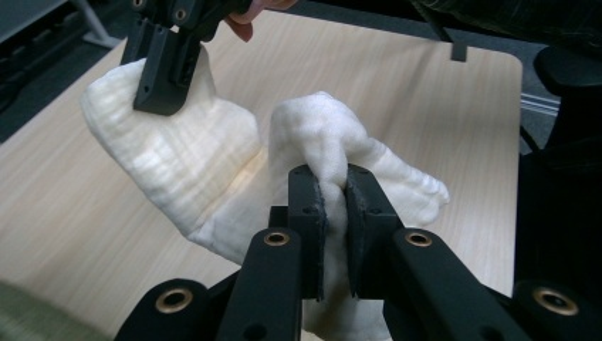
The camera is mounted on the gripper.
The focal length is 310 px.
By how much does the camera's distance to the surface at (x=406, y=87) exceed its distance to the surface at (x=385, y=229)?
33.8 centimeters

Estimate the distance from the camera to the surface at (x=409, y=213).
11.5 centimeters

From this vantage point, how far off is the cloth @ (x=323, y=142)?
9.7 centimeters

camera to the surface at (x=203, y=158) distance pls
16.9 centimeters

